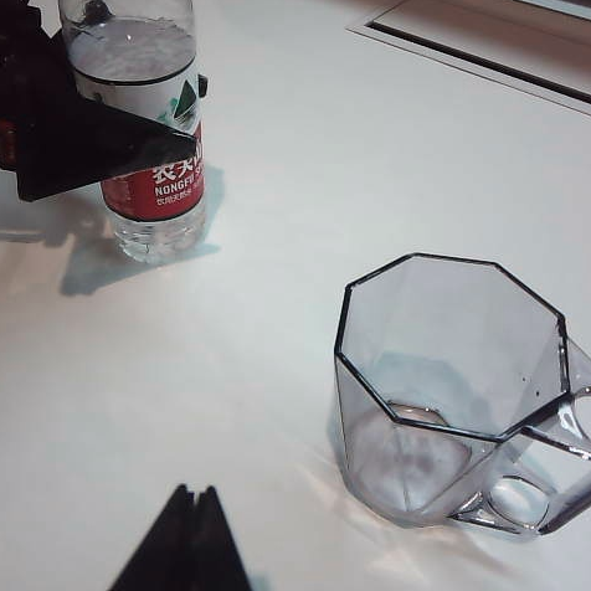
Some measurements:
am i left of the bottle @ <129, 44>
A) No B) Yes
Answer:
A
Tell me whether the hand should shift up or down, as the wrist camera sees it, to point at the bottle @ <129, 44>.
A) down B) up
Answer:
B
Would the bottle @ <129, 44> remain out ahead of the end effector after it moves 0.4 m forward?
A) Yes B) No
Answer:
B
